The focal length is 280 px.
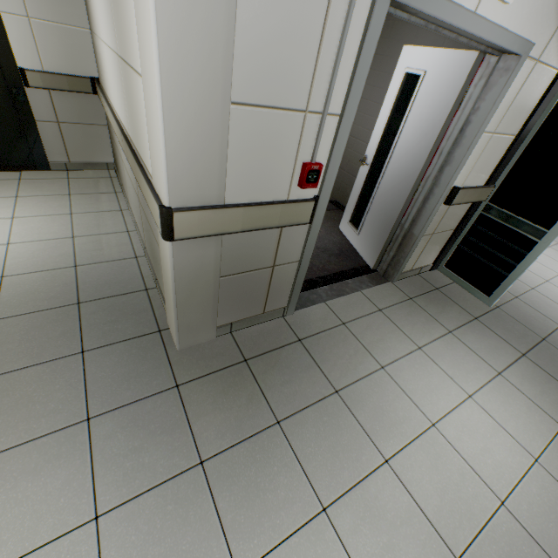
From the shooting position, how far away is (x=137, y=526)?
1315 mm

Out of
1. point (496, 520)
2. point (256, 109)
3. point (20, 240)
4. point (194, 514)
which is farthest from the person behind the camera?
point (20, 240)

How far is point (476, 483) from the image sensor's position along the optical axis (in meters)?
1.73

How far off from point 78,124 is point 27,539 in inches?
170

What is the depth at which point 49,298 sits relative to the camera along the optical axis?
2.21 metres

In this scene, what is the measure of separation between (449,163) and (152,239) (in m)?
2.62

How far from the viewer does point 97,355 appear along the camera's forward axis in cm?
192

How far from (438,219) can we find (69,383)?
3415 mm

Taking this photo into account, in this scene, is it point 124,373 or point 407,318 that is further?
point 407,318

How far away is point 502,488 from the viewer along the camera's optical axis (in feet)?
5.70

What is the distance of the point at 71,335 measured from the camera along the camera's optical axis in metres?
2.01

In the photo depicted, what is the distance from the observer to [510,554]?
1.49m

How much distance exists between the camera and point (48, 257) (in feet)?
8.39

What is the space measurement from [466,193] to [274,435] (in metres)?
2.79

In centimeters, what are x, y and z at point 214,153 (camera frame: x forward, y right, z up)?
(130, -30, 59)

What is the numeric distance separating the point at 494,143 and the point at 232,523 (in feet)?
11.3

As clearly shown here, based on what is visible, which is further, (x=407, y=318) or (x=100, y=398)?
(x=407, y=318)

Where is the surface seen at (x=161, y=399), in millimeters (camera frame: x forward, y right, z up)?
(1776, -747, -769)

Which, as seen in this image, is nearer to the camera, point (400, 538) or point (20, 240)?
point (400, 538)

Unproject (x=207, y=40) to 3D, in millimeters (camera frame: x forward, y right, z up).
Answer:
(1031, -263, 881)

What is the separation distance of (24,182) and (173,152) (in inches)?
141

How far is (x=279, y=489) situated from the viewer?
153 centimetres

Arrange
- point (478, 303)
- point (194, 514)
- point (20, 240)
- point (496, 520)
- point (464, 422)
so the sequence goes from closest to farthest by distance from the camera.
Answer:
1. point (194, 514)
2. point (496, 520)
3. point (464, 422)
4. point (20, 240)
5. point (478, 303)
